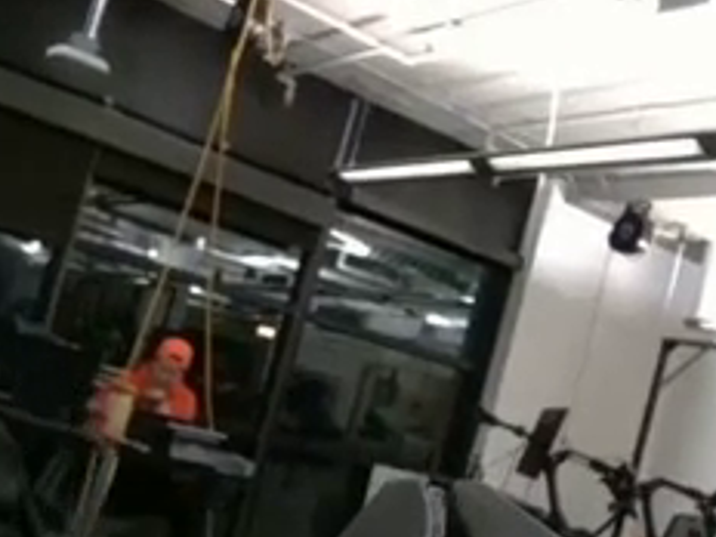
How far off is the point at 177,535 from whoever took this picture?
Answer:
That's 261.4 centimeters.
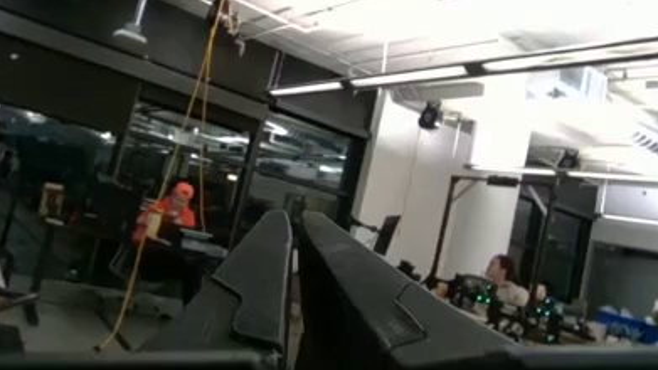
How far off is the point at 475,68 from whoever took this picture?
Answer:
That's 242.3 centimeters.
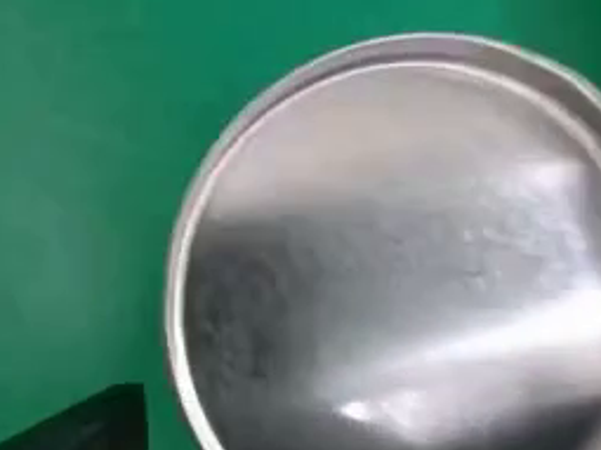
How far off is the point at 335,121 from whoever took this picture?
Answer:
That's 9.2 centimeters.
